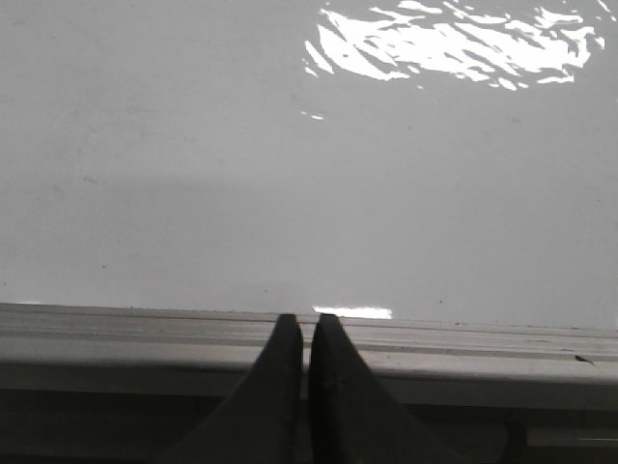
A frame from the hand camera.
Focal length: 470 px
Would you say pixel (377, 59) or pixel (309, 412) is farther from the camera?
Pixel (377, 59) is further.
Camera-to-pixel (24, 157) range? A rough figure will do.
It's roughly 0.17 m from the lens.
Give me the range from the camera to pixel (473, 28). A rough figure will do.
Pixel (473, 28) sits about 0.19 m away.
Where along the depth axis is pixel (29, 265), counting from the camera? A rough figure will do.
The camera is 0.17 m from pixel (29, 265).
